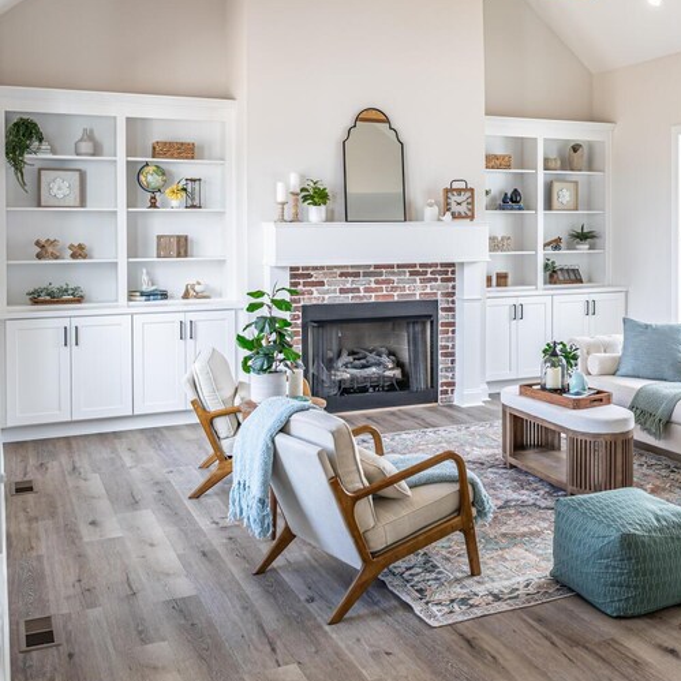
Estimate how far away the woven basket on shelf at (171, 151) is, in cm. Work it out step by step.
Edge pixels: (151, 149), (195, 151)
Actual size ≈ 35.6 cm
Size in pixels = √((195 − 151)² + (151 − 149)²) = 44 px
Focal length ≈ 890 px
Distance from the camera = focal length × actual size ÷ size in pixels = 890 × 35.6 ÷ 44 = 720.1 cm
